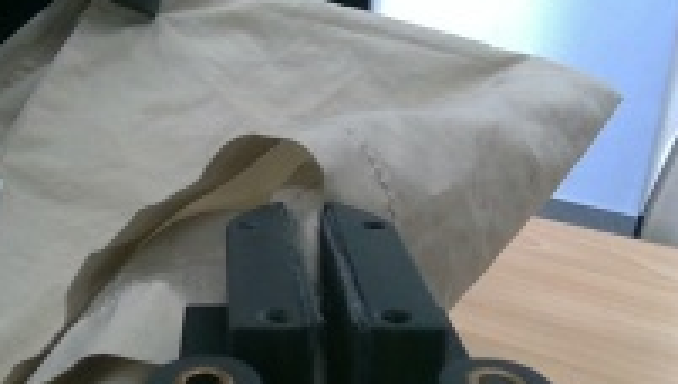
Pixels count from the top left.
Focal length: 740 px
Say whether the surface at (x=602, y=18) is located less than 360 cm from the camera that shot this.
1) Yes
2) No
1
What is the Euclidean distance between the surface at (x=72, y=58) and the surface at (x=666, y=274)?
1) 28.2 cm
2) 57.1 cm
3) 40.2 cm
3
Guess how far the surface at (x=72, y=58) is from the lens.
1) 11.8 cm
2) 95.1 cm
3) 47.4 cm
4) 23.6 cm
4
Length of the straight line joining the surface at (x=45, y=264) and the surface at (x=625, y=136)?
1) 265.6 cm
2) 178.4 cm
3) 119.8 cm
2
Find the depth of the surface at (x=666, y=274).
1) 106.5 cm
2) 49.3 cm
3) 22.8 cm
2
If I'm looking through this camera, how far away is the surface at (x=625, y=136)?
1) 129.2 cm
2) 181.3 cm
2
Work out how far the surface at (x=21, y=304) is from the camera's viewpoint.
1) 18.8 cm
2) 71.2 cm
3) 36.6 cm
1
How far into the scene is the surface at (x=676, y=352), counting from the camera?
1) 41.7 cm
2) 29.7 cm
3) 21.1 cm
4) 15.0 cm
1
